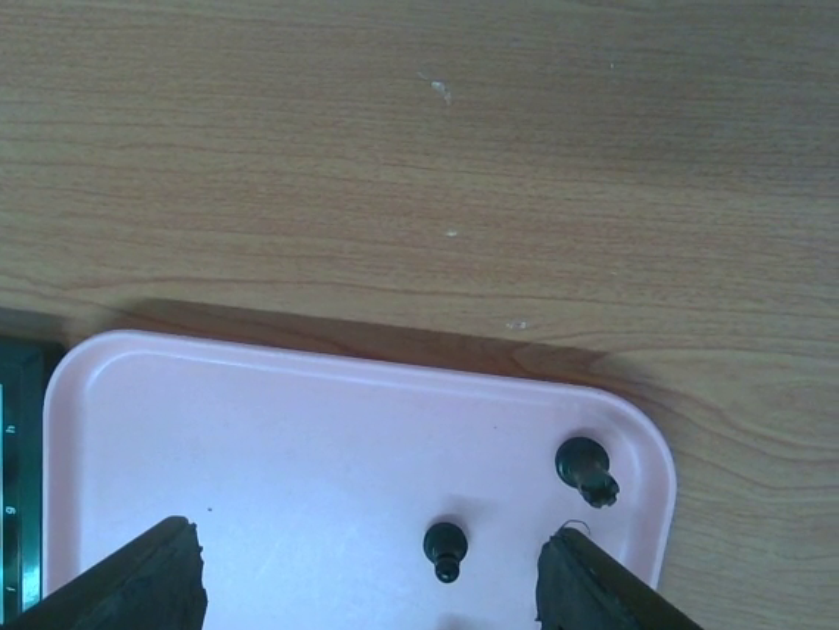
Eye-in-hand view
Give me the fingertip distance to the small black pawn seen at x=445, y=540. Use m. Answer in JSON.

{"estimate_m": 0.116}

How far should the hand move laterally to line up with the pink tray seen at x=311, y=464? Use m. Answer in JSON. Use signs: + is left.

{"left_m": 0.024}

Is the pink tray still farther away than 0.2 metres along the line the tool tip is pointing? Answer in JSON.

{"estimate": false}

